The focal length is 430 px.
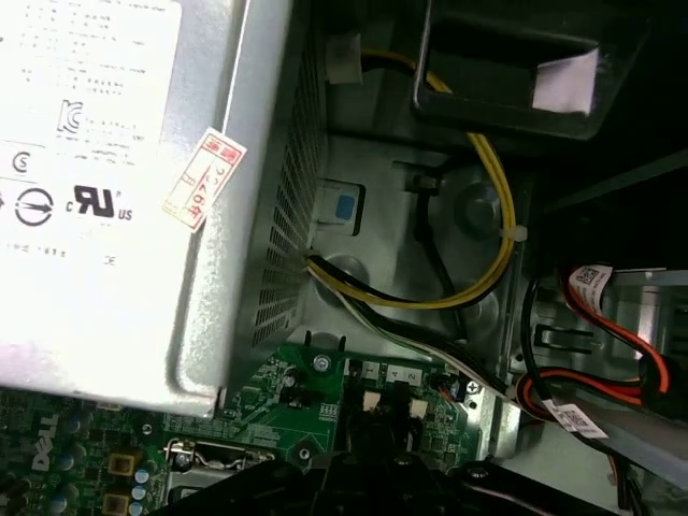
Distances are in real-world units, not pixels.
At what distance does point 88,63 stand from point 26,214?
0.081 feet

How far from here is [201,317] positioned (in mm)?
63

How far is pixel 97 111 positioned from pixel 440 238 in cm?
17.8

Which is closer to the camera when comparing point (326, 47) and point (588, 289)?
point (326, 47)

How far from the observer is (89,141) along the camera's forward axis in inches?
2.51

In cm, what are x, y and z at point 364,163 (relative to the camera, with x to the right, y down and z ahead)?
(1.2, -5.2, 22.0)

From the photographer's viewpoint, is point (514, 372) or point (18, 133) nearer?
point (18, 133)

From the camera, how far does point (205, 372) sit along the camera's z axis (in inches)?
2.46

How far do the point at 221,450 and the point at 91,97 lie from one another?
0.18 meters

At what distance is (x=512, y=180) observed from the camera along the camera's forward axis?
0.22m

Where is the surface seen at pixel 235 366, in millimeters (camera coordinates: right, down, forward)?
(-17, 16, 68)

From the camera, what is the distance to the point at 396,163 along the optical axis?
22.0 cm

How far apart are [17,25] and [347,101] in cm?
12.6

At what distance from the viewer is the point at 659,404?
13.0 centimetres

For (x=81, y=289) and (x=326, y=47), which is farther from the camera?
(x=326, y=47)

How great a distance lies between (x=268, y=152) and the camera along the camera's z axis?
0.218 feet

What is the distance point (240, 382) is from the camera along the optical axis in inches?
2.91

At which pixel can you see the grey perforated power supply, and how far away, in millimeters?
(130, 194), 64 millimeters
